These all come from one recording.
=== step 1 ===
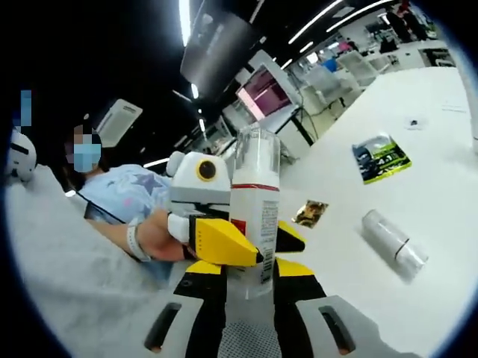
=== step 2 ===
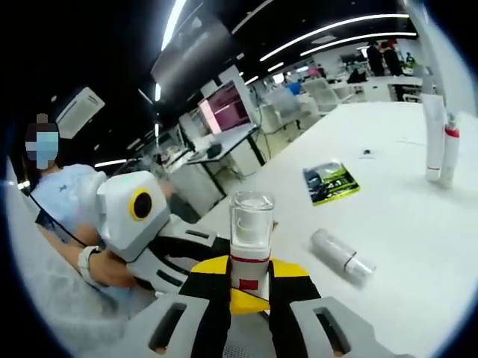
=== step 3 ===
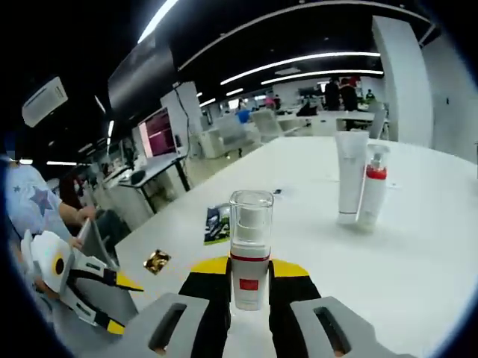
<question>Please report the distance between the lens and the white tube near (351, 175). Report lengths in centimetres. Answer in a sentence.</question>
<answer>Looking through the camera, the white tube near (351, 175) is about 22.3 centimetres away.</answer>
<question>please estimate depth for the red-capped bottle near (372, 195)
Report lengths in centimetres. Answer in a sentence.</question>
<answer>From where the picture was taken, the red-capped bottle near (372, 195) is about 20.1 centimetres away.</answer>
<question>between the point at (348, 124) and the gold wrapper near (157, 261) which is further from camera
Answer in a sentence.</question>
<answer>Between the point at (348, 124) and the gold wrapper near (157, 261), the one lying at greater depth is the point at (348, 124).</answer>
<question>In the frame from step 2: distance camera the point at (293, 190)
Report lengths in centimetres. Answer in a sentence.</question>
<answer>The estimated depth of the point at (293, 190) from the camera is 40.2 centimetres.</answer>
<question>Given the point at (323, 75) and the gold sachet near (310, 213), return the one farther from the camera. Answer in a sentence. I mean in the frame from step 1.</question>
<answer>Depth comparison of the point at (323, 75) and the gold sachet near (310, 213): the farther is the point at (323, 75).</answer>
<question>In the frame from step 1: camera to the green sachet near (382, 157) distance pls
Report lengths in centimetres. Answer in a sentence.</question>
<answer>Relative to the camera, the green sachet near (382, 157) sits at a depth of 24.2 centimetres.</answer>
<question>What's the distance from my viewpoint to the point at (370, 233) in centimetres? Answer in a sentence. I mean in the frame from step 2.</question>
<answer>The image puts the point at (370, 233) at a depth of 19.9 centimetres.</answer>
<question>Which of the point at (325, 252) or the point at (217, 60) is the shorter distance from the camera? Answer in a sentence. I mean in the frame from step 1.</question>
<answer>Of the point at (325, 252) and the point at (217, 60), the one in front from the camera's view is the point at (325, 252).</answer>
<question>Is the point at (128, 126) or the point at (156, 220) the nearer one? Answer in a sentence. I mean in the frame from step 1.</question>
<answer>Between the point at (128, 126) and the point at (156, 220), the one that comes first in depth is the point at (156, 220).</answer>
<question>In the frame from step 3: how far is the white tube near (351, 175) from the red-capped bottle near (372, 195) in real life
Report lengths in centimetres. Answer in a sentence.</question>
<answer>From the red-capped bottle near (372, 195) to the white tube near (351, 175) it is 5.1 centimetres.</answer>
